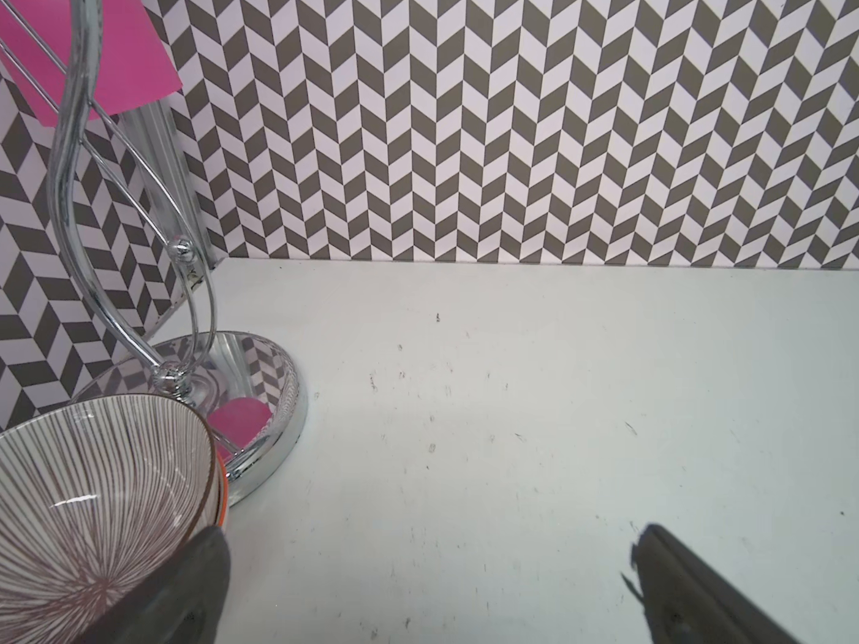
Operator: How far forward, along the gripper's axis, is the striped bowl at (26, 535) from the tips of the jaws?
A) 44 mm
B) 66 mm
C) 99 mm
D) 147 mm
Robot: B) 66 mm
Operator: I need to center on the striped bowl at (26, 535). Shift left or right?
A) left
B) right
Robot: A) left
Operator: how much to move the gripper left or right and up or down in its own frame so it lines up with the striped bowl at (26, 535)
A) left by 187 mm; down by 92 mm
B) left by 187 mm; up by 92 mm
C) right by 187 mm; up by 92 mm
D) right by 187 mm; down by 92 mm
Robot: A) left by 187 mm; down by 92 mm
